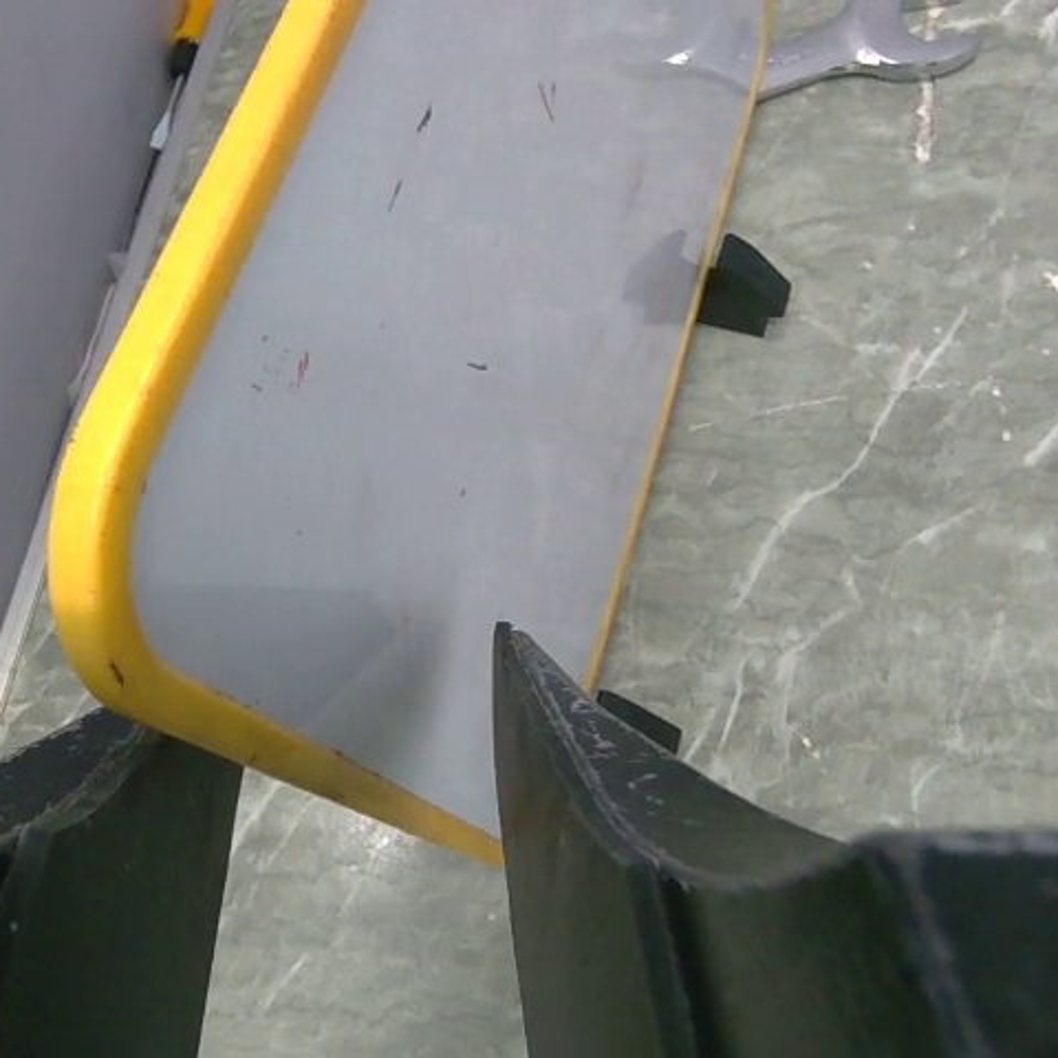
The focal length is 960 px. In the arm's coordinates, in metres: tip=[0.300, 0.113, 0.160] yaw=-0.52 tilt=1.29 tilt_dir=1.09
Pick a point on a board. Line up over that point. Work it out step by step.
Board: pixel (353, 486)
Where the gripper would land: (372, 646)
Offset right in the picture ≈ 0.002 m
Offset up in the picture ≈ 0.015 m
Picture right, in the arm's axes = (cos(yaw), sin(yaw)) = (cos(-0.52), sin(-0.52)) = (0.868, -0.497)
Picture up, in the arm's axes = (-sin(yaw), cos(yaw)) = (0.497, 0.868)
Move = offset right × picture right + offset up × picture up = 0.002 × (0.868, -0.497) + 0.015 × (0.497, 0.868) = (0.009, 0.012) m
New position = tip + move = (0.300, 0.113) + (0.009, 0.012) = (0.309, 0.125) m
Length of the move = √(0.009² + 0.012²) = 0.015 m
Lined up before the move (within 0.02 m)? 0.015 < 0.02, so yes
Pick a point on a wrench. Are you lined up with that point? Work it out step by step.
Wrench: pixel (865, 45)
Where the gripper would land: (372, 646)
Offset right in the picture ≈ 0.157 m
Offset up in the picture ≈ 0.264 m
Picture right, in the arm's axes = (cos(yaw), sin(yaw)) = (cos(-0.52), sin(-0.52)) = (0.868, -0.497)
Picture up, in the arm's axes = (-sin(yaw), cos(yaw)) = (0.497, 0.868)
Move = offset right × picture right + offset up × picture up = 0.157 × (0.868, -0.497) + 0.264 × (0.497, 0.868) = (0.267, 0.151) m
New position = tip + move = (0.300, 0.113) + (0.267, 0.151) = (0.567, 0.264) m
Length of the move = √(0.267² + 0.151²) = 0.307 m
Lined up (within 0.02 m)? 0.307 ≥ 0.02, so no
